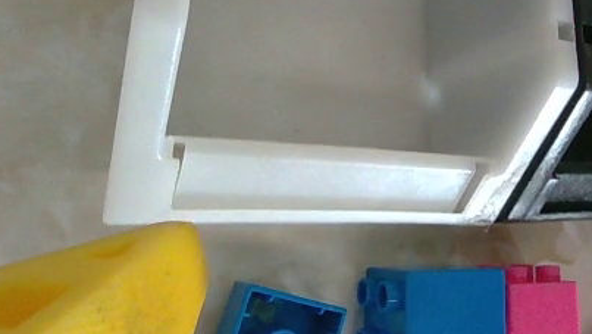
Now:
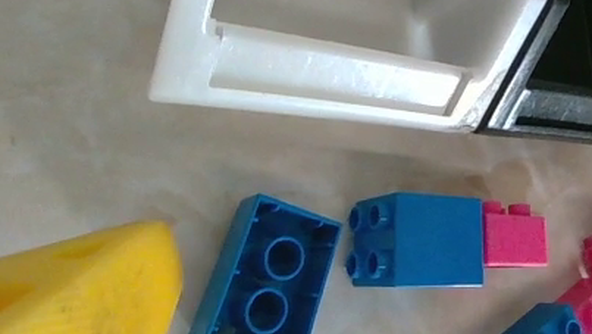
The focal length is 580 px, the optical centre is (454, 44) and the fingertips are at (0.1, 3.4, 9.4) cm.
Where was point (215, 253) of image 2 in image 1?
out of view
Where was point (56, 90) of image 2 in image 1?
[25, 172]
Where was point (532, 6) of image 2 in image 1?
[559, 94]
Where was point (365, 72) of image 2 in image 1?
[358, 175]
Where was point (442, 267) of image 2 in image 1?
out of view
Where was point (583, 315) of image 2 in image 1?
out of view
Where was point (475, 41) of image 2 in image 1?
[493, 126]
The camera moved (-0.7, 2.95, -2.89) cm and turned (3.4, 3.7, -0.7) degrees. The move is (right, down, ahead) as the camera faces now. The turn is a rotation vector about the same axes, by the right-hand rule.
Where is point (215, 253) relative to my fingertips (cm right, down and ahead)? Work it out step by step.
In image 1: out of view, so can't triangulate
Estimated depth ≈ 19.2 cm
Right of the camera = (x − centre x) × depth / focal length = (215 − 454) × 19.2 / 580 = -7.9 cm
Down from the camera = (y − centre y) × depth / focal length = (253 − 44) × 19.2 / 580 = 6.9 cm
From the fingertips = (right, down, depth) − fingertips = (-7.9, 6.9, 19.2) − (0.1, 3.4, 9.4) = (-8.0, 3.5, 9.8) cm
Between the fingers? no
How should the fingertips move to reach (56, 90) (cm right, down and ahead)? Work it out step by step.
In image 1: (25, 172)
Lens distortion: small
Without the rotation = (25, 172) rotated by (-3.4, -3.7, 0.7) degrees = (-45, 211)
Shift in y = 211 − 90 = 121 px
Pixels from centre = 211 − 44 = 167 px
Depth = (focal length × move down − pixels from centre × move ahead) / shift = (580 × 2.95 − 167 × (-2.89)) / 121 = (1711 − (-482.63)) / 121 = 2193.63 / 121 = 18.1 cm
Right of the camera ≈ -12.6 cm
Down from the camera ≈ 1.4 cm
From the fingertips = (right, down, depth) − fingertips = (-12.6, 1.4, 18.1) − (0.1, 3.4, 9.4) = (-12.7, -2.0, 8.7) cm
Between the fingers? no
